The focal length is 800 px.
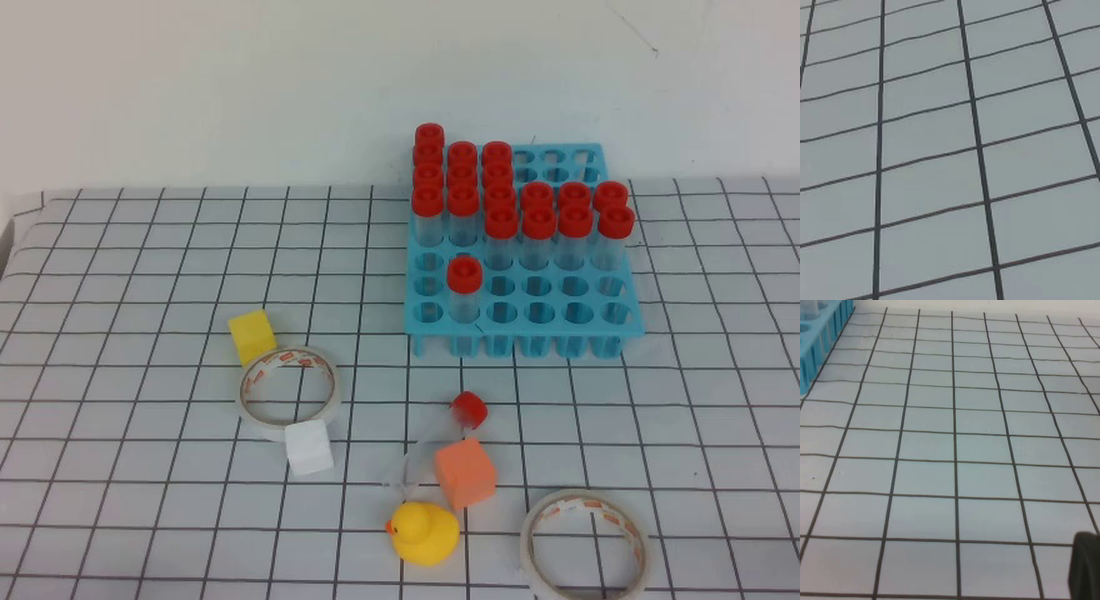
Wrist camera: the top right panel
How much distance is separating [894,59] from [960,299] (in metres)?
0.195

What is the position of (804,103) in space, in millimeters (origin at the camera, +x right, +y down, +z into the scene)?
(-78, -25, 437)

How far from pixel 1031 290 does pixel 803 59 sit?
24.8 centimetres

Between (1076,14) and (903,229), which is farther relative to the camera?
(1076,14)

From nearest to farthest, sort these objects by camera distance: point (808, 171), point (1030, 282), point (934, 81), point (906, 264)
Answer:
1. point (1030, 282)
2. point (906, 264)
3. point (808, 171)
4. point (934, 81)

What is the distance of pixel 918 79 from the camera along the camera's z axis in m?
0.429

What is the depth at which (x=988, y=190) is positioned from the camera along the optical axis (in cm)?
33.9

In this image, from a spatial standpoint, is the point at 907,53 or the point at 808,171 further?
the point at 907,53

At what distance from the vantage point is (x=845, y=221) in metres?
0.347

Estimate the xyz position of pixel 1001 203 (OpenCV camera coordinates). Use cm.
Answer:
(2.1, 2.2, 33.1)

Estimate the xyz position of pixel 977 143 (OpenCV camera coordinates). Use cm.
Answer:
(1.3, -0.3, 36.9)

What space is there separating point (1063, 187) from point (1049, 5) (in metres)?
0.160

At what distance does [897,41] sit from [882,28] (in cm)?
2.2

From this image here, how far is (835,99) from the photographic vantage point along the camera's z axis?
1.421 ft

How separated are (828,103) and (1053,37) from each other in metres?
0.124

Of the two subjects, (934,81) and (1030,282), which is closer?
(1030,282)

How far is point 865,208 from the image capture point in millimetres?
351

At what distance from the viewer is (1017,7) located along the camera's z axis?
46.6cm

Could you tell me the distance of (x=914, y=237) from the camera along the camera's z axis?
0.328 m

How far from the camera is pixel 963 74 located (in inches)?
16.61

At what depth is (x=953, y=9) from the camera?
1.590ft

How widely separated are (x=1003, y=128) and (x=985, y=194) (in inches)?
1.84

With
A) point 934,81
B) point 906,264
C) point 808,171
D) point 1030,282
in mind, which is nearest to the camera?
point 1030,282
